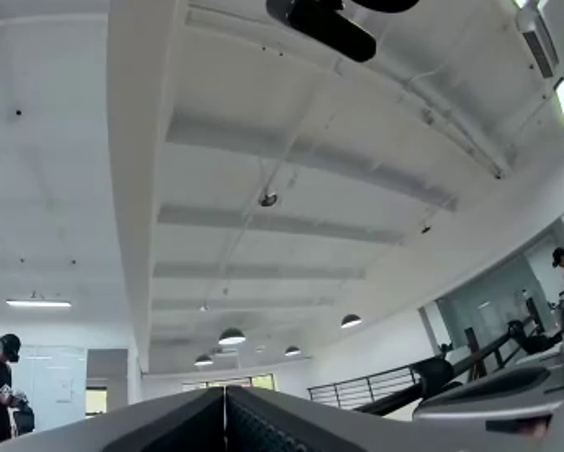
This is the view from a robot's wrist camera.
**Between the point at 203,221 and the point at 118,197, which is nearer the lens?**
I'd say the point at 118,197.

**Compute the norm of the vector from the point at 162,382 to the point at 72,266. Use cm.**
Straight line: 524 cm.

**i need the depth for the point at 272,133
Use cm.**
The camera is 305 cm from the point at 272,133.

**Range to the point at 162,382? Use cm.**
It's roughly 647 cm from the lens.

